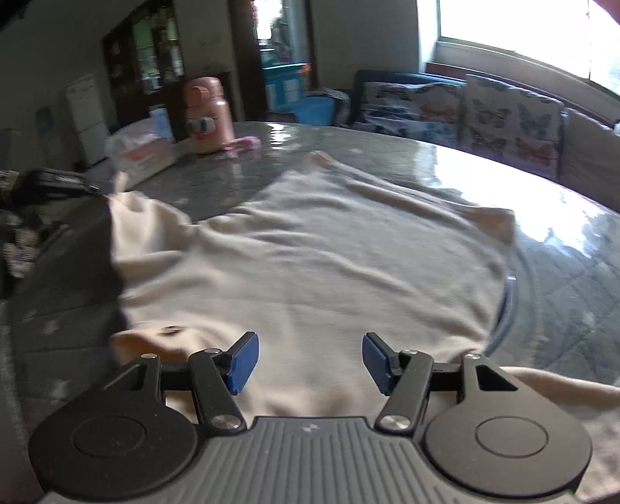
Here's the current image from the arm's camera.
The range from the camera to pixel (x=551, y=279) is 20.5 cm.
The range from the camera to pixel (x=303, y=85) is 314.1 cm.
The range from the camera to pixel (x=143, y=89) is 307.2 cm.
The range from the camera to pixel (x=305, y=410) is 14.3 cm.
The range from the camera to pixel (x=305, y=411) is 14.3 cm.
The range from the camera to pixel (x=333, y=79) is 174.4 cm.
